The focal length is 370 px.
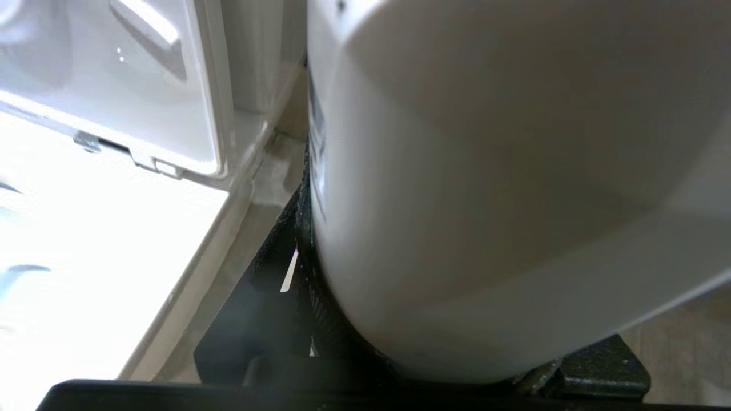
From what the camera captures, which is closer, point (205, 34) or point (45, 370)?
point (205, 34)

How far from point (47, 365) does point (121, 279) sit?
0.152 m

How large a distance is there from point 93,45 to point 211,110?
8.5 centimetres

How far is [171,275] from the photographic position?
36.0 centimetres

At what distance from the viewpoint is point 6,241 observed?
412 mm

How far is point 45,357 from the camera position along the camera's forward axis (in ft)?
1.300

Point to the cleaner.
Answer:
(485,170)

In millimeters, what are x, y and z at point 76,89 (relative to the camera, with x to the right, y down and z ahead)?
(-236, -93, 294)

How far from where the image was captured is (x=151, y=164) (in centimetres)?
35.8

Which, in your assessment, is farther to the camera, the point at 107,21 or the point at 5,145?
the point at 5,145

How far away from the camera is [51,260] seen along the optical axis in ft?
1.376

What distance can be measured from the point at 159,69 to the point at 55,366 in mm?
356

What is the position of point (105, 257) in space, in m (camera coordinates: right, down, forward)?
(-0.258, 0.052, 0.359)

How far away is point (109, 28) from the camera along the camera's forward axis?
239 mm

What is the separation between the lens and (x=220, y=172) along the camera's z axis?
1.165ft

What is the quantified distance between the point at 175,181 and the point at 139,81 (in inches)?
5.03

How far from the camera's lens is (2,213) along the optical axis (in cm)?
40.0
